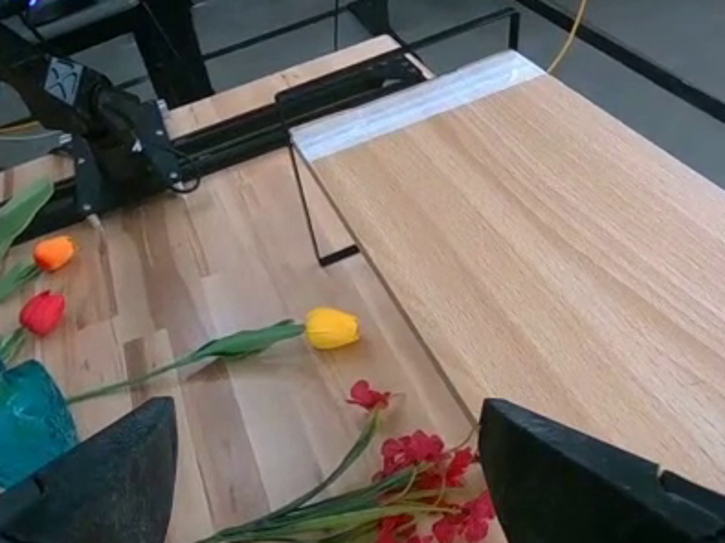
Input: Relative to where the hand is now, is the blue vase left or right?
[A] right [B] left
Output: [B]
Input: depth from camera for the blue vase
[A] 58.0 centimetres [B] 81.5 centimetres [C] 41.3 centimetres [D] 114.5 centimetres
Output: [C]
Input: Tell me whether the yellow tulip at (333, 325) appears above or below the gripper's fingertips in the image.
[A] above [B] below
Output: [A]
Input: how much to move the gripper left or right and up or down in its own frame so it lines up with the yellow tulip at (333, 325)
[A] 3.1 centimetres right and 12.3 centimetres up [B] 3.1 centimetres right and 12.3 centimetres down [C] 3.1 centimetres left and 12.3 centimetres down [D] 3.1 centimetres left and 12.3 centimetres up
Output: [B]
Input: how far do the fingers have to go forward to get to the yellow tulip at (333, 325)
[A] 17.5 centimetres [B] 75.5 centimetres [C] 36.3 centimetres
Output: [C]
